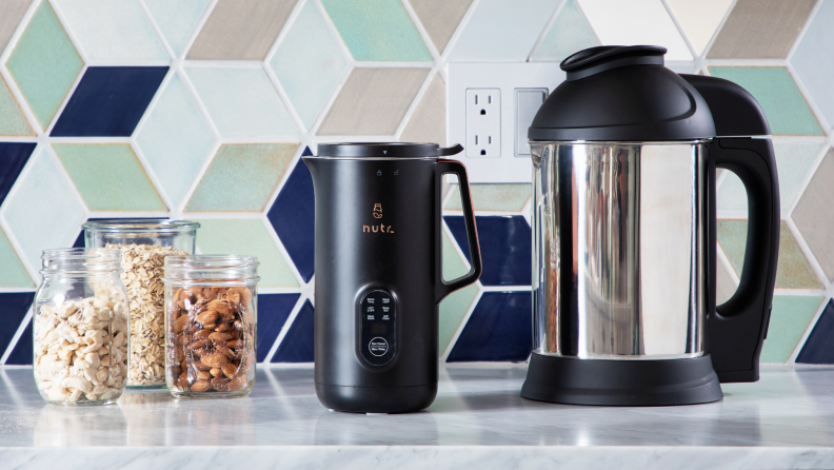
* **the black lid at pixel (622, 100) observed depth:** 92 centimeters
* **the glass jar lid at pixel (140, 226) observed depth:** 102 centimeters
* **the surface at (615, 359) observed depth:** 92 centimeters
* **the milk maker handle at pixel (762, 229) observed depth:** 98 centimeters
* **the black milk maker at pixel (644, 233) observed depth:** 93 centimeters
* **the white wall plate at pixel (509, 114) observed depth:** 114 centimeters
